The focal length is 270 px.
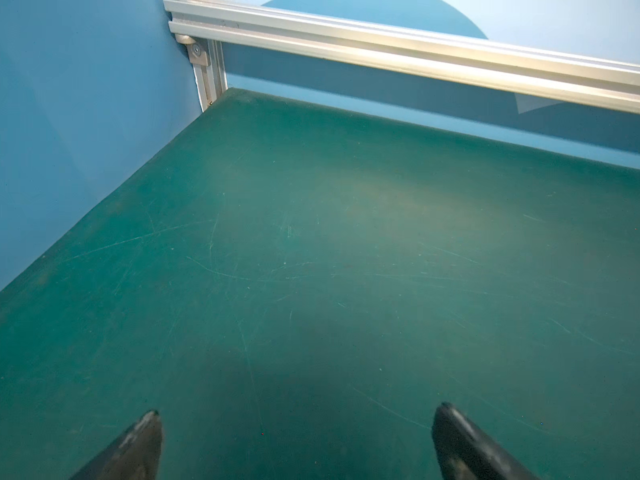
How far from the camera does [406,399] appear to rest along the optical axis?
15.6 cm

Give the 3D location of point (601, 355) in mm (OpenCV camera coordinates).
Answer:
(187, 72, 191)

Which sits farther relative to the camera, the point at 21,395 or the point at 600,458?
the point at 600,458

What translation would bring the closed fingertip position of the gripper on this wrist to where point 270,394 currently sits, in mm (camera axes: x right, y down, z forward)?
(-20, 27, 56)

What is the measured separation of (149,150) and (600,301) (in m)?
0.438

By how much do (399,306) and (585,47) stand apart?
32.7 centimetres

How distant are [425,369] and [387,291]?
0.053 m

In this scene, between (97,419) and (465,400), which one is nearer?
(97,419)

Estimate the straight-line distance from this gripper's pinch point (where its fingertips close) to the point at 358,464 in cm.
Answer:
7.1

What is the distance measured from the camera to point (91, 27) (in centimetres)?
22.2

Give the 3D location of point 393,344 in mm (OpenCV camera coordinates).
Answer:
(47, 65, 176)

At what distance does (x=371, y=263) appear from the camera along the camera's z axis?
0.216m

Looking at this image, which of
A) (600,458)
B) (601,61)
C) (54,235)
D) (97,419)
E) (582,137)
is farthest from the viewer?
(582,137)

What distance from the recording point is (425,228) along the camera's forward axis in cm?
25.0

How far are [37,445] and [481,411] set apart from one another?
0.238m

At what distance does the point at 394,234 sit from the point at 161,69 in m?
0.304

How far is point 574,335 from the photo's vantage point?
19.8cm

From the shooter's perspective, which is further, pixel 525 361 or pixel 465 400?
pixel 525 361

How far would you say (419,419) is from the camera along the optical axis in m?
0.150

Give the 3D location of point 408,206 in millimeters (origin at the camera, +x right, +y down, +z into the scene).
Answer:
(83, -28, 266)

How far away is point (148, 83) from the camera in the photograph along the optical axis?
28.5cm

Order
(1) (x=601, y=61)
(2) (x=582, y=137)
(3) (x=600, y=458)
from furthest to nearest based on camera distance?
1. (2) (x=582, y=137)
2. (1) (x=601, y=61)
3. (3) (x=600, y=458)

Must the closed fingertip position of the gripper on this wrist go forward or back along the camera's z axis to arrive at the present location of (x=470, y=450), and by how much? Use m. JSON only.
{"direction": "back", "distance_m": 0.018}

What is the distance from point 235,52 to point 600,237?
0.436 metres

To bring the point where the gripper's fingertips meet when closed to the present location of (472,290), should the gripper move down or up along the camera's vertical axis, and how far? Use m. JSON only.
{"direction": "up", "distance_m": 0.020}

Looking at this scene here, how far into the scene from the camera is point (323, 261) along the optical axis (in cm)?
21.1

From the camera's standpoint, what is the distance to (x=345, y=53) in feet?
0.987
